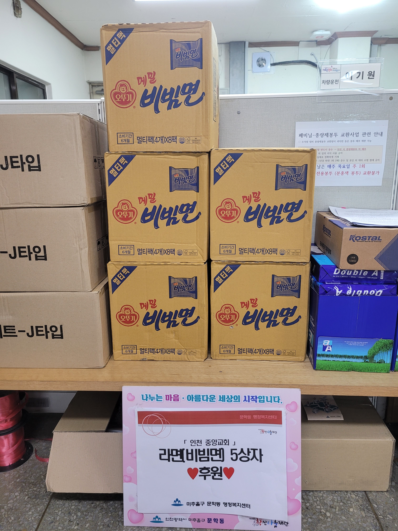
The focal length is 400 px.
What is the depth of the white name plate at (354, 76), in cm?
127.7
